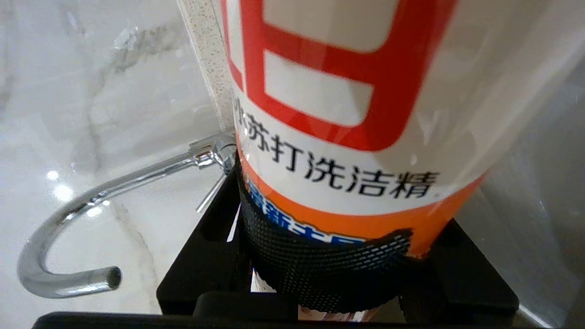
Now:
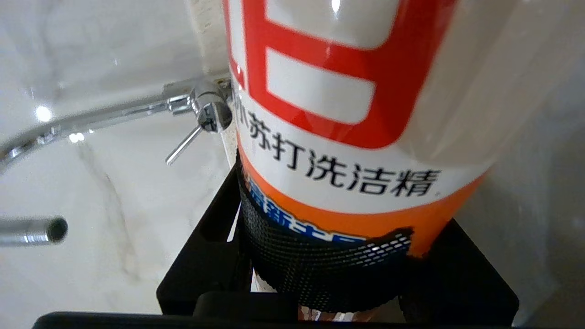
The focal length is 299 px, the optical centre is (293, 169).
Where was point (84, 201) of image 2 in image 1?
[120, 261]
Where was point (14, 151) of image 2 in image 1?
[71, 215]
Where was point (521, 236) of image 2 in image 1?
[537, 236]
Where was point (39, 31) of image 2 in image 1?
[85, 114]
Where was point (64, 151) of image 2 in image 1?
[102, 215]
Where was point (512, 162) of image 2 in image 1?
[510, 168]
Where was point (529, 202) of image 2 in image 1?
[535, 201]
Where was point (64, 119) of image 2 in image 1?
[106, 185]
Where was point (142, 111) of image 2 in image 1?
[172, 169]
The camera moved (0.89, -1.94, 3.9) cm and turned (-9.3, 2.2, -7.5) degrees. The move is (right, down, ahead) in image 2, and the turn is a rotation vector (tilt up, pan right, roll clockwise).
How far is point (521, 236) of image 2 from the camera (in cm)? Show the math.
In image 1: (537, 236)
Lens distortion: small
With the camera's turn undone = (537, 236) rotated by (9.3, -2.2, 7.5) degrees = (505, 214)
Shift in y = 214 - 236 = -22 px
Pixels from centre = 214 - 169 = 45 px
Depth = (focal length * move down - pixels from centre * move ahead) / shift = (299 * (-1.94) - 45 * 3.9) / (-22) = (-580.06 - 175.5) / (-22) = -755.56 / (-22) = 34.3 cm
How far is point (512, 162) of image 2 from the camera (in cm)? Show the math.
In image 1: (510, 168)
Lens distortion: small
With the camera's turn undone = (510, 168) rotated by (9.3, -2.2, 7.5) degrees = (496, 147)
Shift in x = 496 - 512 = -16 px
Pixels from centre = 496 - 293 = 203 px
Depth = (focal length * move right - pixels from centre * move ahead) / shift = (299 * 0.89 - 203 * 3.9) / (-16) = (266.11 - 791.7) / (-16) = -525.59 / (-16) = 32.8 cm
